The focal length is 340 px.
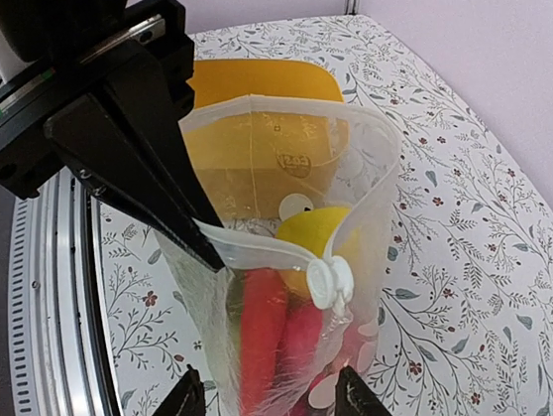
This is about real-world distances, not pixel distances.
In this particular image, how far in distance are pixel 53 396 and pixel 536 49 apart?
0.853 meters

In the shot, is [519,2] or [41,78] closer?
[41,78]

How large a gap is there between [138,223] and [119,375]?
0.199m

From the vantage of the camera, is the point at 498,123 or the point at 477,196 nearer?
the point at 477,196

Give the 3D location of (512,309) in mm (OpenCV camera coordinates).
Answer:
(317, 134, 363)

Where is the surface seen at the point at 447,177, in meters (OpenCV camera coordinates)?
(0.270, -0.048, 0.486)

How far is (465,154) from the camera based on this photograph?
0.518m

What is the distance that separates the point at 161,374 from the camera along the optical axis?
12.52 inches

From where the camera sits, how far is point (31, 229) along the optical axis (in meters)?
0.410

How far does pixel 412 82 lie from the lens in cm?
63.1

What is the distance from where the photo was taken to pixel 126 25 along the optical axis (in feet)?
0.354

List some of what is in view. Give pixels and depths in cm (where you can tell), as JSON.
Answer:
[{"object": "red chili", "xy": [261, 331]}, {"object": "zip-top bag", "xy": [272, 161]}, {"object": "round white knob", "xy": [331, 282], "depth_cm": 9.3}, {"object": "zipper", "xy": [263, 252], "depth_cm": 10.8}]

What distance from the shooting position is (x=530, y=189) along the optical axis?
1.580 ft

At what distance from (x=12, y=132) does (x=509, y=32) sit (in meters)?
0.681

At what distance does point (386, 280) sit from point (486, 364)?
0.559 ft

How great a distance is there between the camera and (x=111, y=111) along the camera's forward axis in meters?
0.106

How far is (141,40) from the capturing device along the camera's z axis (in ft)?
0.386

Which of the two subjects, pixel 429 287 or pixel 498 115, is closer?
pixel 429 287
